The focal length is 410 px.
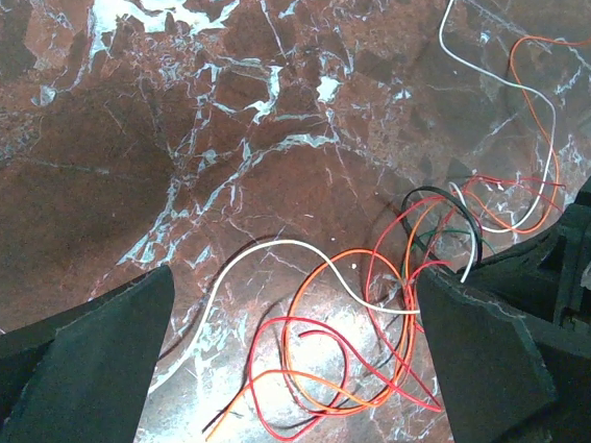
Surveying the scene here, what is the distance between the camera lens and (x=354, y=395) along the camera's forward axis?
0.276m

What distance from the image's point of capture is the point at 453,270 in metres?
0.319

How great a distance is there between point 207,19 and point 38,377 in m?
0.228

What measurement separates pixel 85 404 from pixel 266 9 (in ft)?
0.813

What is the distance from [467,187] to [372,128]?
0.100 meters

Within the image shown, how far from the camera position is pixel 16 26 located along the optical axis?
20.2cm

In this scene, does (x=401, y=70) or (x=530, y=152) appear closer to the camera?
(x=401, y=70)

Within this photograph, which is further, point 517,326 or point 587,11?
point 587,11

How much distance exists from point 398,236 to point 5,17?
264mm

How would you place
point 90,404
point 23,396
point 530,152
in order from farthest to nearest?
point 530,152, point 90,404, point 23,396

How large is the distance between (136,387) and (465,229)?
28.3 centimetres

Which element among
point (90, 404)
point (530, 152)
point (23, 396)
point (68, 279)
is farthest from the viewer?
point (530, 152)

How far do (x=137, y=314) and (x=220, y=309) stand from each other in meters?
0.126

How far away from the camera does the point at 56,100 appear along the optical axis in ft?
0.682

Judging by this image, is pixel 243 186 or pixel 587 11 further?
pixel 587 11

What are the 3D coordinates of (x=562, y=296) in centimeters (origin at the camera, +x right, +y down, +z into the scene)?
(13.1, 3.7, 19.7)

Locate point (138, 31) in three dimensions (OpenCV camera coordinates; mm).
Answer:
(-88, -106, 227)

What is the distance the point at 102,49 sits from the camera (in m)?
0.218

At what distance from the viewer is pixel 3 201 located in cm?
19.6

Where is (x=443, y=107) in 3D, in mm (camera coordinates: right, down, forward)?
(118, -90, 323)

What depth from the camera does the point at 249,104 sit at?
253 mm

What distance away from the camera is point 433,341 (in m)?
0.132

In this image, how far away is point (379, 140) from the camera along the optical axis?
29.4 centimetres
